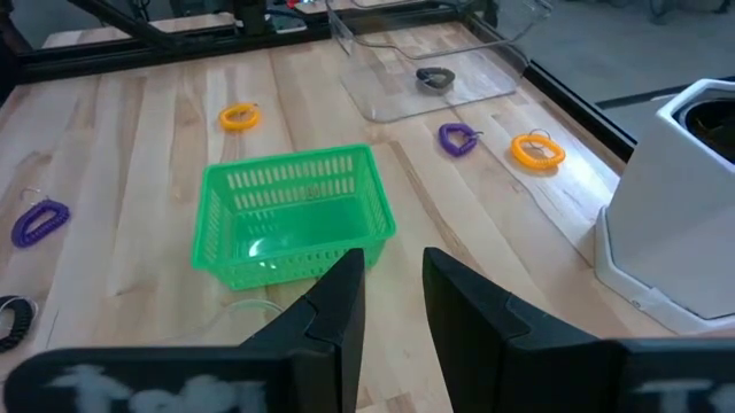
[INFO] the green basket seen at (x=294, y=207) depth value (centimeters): 37.5
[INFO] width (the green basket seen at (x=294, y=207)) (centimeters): 15.0
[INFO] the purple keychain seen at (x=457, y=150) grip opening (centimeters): 4.7
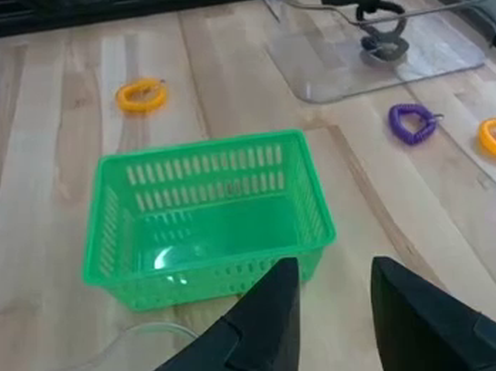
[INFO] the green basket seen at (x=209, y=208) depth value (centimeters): 37.4
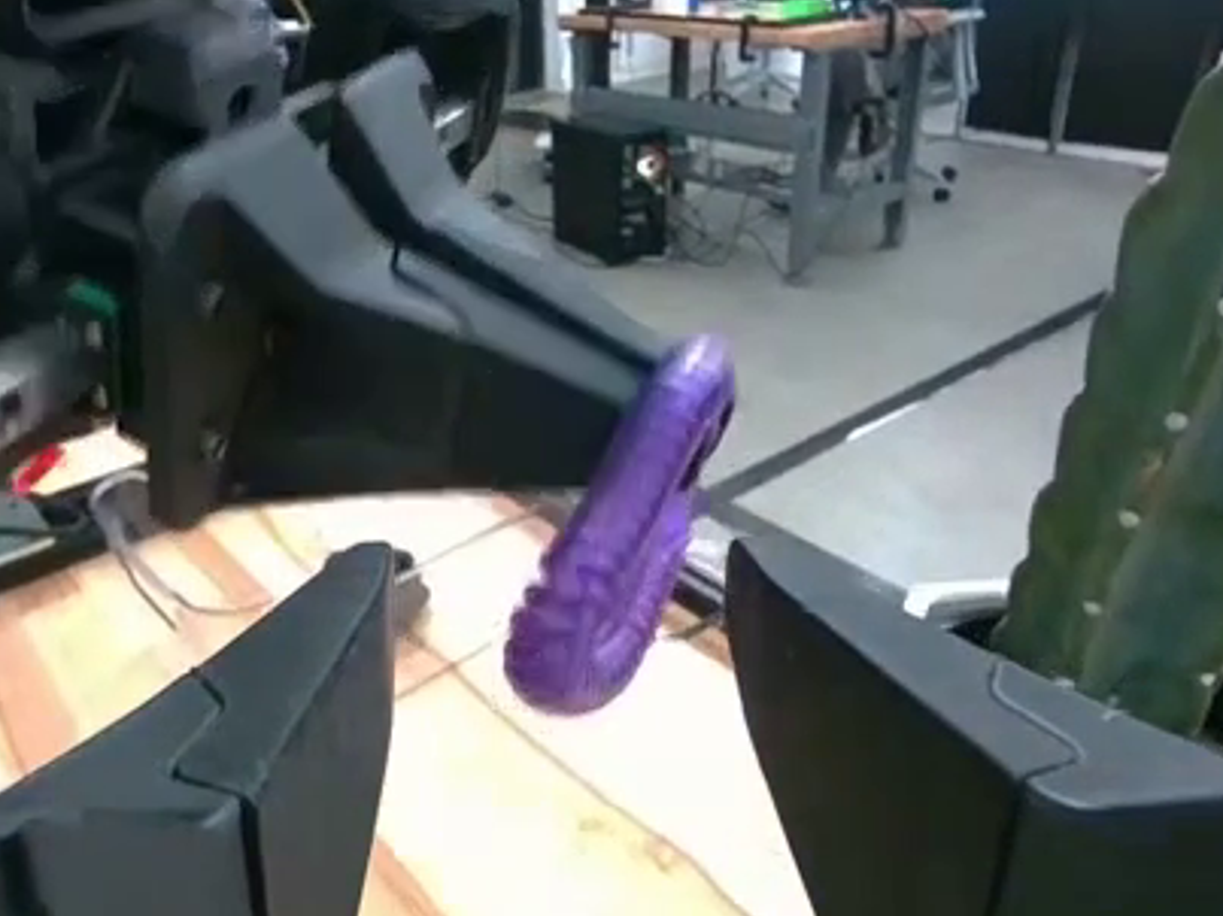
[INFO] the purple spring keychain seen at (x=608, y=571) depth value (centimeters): 12.1
